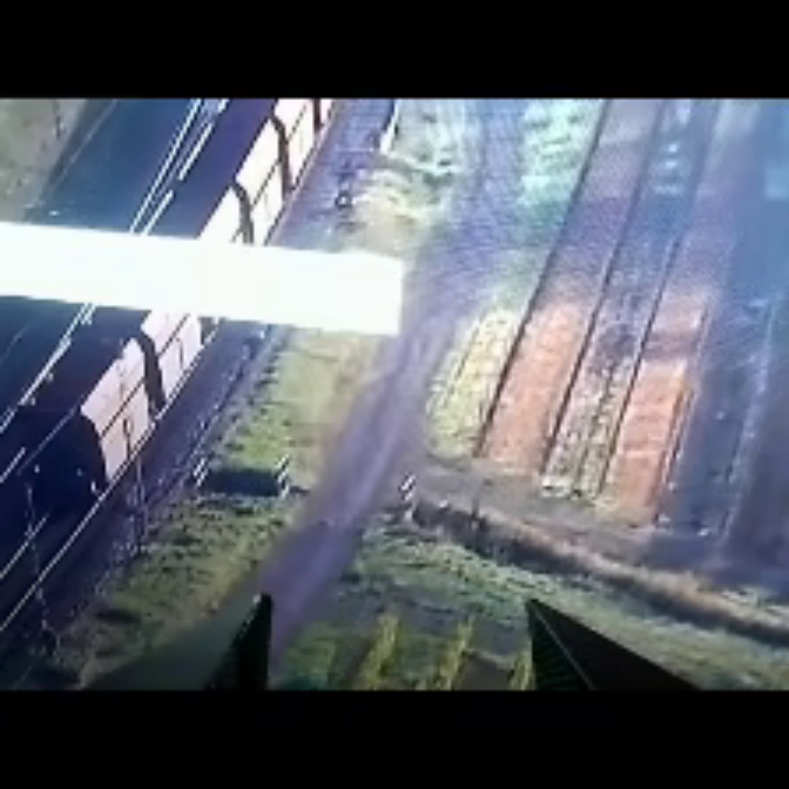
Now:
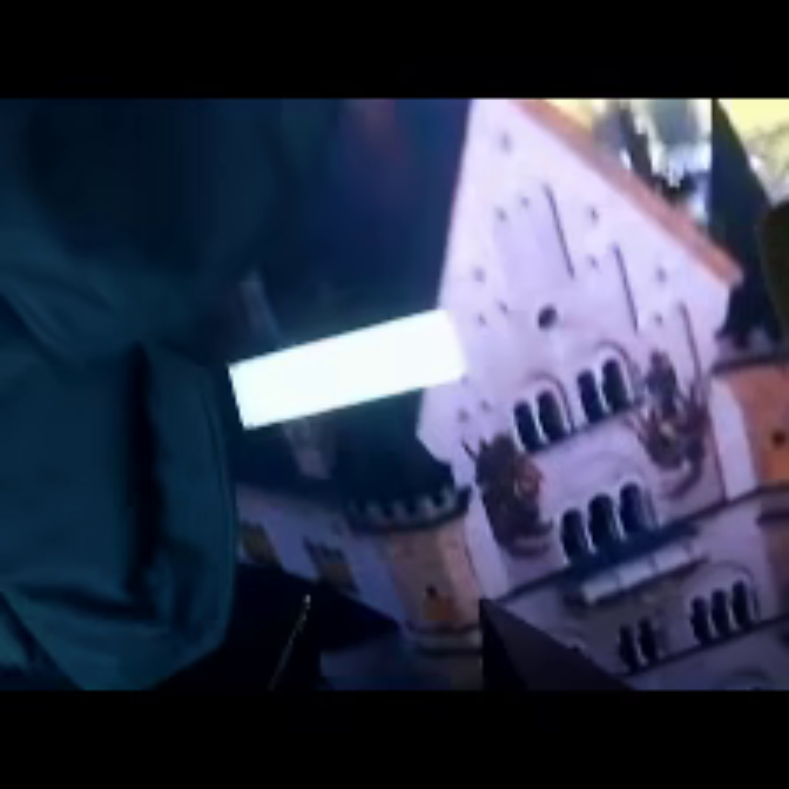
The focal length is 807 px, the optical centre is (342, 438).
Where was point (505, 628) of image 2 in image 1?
on the gripper
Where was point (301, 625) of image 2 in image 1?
on the gripper
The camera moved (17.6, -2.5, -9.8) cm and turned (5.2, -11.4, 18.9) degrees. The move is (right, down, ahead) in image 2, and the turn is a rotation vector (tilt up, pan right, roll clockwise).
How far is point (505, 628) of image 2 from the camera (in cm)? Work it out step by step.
Match in image 1: it moves with the camera, so can't triangulate
Estimated depth ≈ 17.1 cm
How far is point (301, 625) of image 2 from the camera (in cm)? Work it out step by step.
Match in image 1: it moves with the camera, so can't triangulate
Estimated depth ≈ 17.4 cm
